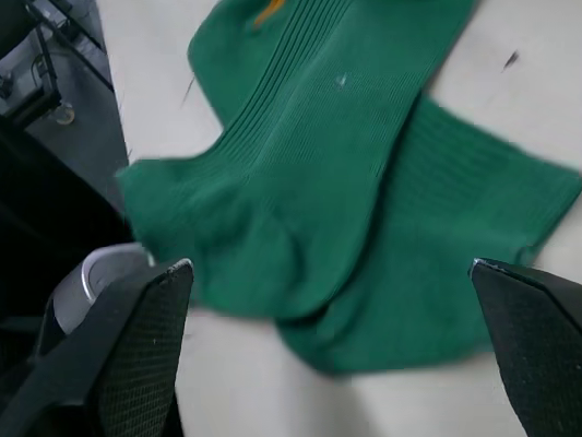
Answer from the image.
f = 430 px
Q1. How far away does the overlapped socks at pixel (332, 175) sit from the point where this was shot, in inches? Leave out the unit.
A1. 6.0

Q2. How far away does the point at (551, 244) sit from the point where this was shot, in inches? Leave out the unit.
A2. 4.9

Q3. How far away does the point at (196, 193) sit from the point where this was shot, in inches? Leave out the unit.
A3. 6.5

